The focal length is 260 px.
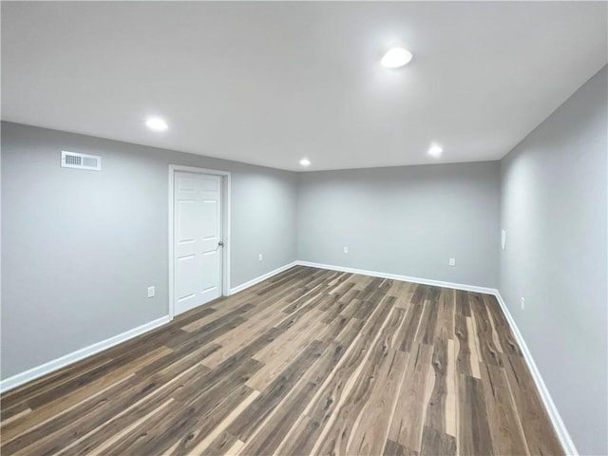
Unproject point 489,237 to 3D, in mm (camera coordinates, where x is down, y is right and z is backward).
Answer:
(171, 3190, -4410)

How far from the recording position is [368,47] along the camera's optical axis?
117 centimetres

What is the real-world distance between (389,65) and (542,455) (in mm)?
2520

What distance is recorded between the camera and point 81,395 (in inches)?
84.8

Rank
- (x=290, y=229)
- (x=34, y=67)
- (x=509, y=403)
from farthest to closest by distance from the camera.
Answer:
(x=290, y=229), (x=509, y=403), (x=34, y=67)

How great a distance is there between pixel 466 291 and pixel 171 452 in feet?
15.7

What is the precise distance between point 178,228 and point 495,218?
16.7 ft

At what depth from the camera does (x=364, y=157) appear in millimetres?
4129

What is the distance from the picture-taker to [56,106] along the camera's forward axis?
1870 millimetres

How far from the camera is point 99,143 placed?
2.73m

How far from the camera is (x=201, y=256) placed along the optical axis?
4.03 meters

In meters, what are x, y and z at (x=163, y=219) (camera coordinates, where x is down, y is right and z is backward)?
(-0.11, -1.85, -3.39)

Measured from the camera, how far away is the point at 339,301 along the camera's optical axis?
4.16m

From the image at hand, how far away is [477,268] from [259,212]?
411cm

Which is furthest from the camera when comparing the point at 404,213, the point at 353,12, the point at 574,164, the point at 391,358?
the point at 404,213

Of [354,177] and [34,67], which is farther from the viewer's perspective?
[354,177]

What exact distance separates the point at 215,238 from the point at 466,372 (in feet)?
12.2

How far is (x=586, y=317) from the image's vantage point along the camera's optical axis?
1.49m

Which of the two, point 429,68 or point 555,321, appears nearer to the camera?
point 429,68

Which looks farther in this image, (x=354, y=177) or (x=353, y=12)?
(x=354, y=177)

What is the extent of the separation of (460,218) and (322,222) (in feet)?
9.12

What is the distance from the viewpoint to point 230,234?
14.5ft

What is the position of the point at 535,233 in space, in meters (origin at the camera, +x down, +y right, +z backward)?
(0.05, 2.16, -2.40)
